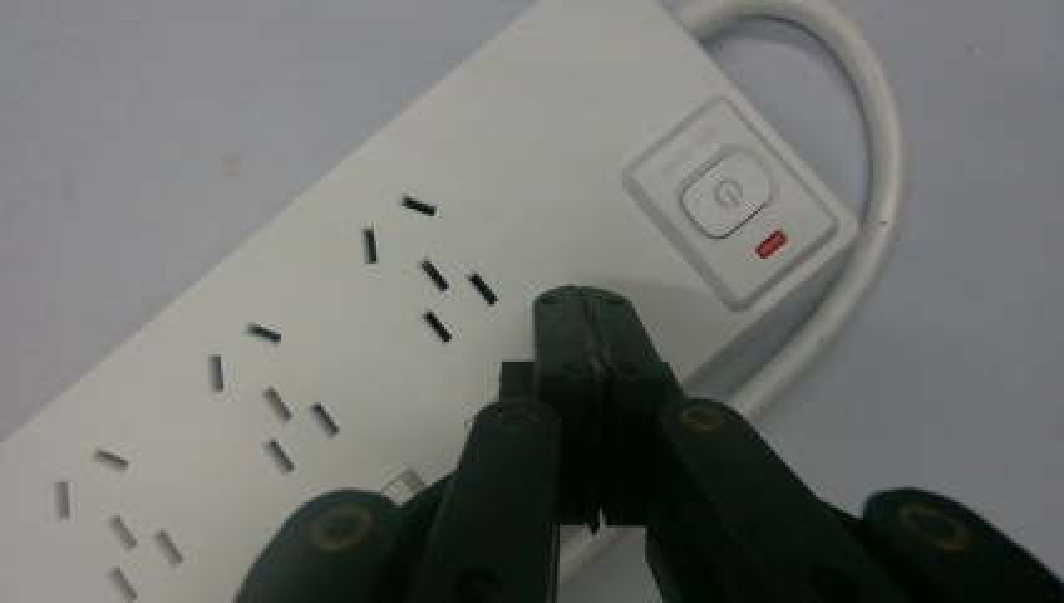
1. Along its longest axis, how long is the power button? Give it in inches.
0.7 inches
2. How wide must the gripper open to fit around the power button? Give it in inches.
0.5 inches
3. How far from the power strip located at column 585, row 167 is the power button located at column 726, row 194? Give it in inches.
1.2 inches
